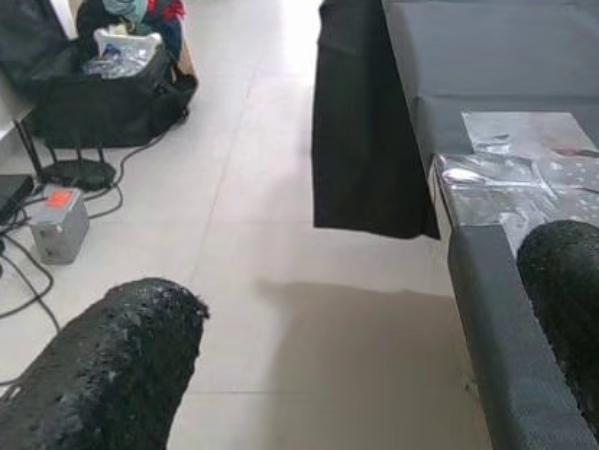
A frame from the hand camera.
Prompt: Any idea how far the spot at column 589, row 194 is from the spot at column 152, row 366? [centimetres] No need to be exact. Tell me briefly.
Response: Roughly 21 cm.

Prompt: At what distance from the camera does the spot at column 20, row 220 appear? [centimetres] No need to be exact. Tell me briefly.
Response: Depth: 151 cm.

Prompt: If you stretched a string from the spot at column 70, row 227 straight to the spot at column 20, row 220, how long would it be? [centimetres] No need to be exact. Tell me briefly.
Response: Looks like 22 cm.

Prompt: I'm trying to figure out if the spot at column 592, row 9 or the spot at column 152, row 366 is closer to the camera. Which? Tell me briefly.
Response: The spot at column 152, row 366 is the nearer one.

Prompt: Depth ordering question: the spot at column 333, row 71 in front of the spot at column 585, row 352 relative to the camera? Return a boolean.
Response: false

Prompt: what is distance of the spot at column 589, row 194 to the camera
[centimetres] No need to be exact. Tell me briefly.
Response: Close to 24 cm.

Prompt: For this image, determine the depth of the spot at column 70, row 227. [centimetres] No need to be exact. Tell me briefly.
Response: The camera is 136 cm from the spot at column 70, row 227.

